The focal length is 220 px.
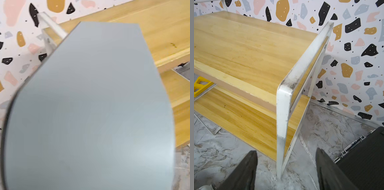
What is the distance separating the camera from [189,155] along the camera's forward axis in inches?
21.99

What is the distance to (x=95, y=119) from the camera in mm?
53

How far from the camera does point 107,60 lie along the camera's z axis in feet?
0.235

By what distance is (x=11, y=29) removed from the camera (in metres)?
0.518

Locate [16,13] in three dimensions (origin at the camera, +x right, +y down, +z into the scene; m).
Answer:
(-0.175, -0.167, 0.508)

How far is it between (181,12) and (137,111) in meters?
0.363

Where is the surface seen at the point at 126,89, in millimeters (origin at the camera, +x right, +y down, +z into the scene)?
(8, -1, 59)

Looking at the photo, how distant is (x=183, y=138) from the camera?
1.316 feet

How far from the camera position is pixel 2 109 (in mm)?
599

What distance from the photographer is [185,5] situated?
0.390 m

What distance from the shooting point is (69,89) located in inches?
2.26

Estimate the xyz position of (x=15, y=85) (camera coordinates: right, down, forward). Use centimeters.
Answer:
(-21.1, -2.0, 58.8)

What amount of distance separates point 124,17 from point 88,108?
0.345 metres

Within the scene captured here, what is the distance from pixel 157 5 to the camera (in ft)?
1.304
